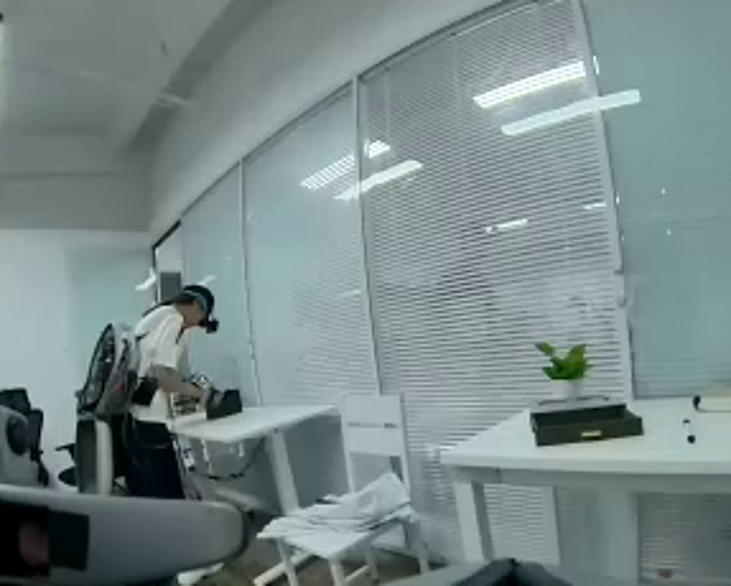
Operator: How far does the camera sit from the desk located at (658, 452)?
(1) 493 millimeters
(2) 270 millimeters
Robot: (1) 493 millimeters
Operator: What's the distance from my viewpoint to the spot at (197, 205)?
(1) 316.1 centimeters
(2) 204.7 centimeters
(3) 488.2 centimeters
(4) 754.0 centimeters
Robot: (1) 316.1 centimeters
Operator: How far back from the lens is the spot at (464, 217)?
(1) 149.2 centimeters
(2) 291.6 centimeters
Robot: (1) 149.2 centimeters
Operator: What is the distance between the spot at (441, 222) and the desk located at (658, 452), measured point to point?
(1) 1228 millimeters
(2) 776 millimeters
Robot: (1) 1228 millimeters
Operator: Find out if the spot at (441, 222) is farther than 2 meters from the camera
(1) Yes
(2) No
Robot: (2) No
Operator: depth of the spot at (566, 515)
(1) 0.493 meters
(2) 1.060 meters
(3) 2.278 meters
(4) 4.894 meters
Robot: (2) 1.060 meters
